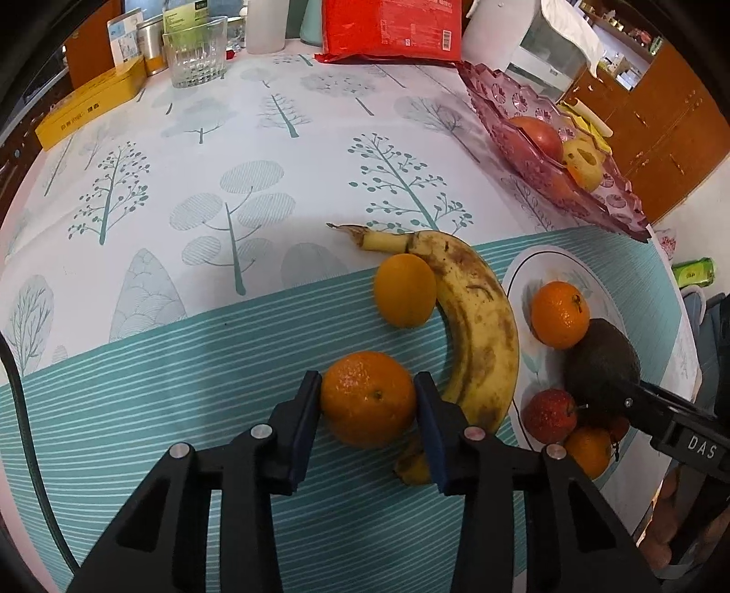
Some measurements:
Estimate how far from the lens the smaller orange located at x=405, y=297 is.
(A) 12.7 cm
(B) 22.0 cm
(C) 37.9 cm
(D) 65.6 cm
A

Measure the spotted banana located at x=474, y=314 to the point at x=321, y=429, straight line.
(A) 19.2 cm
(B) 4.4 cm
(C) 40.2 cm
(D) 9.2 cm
D

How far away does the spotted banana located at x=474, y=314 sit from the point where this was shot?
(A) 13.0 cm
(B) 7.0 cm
A

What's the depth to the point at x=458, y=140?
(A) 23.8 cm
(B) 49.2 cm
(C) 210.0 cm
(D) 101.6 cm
A

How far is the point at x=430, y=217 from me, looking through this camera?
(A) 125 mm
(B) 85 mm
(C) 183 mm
C

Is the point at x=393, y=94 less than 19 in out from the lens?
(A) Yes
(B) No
A

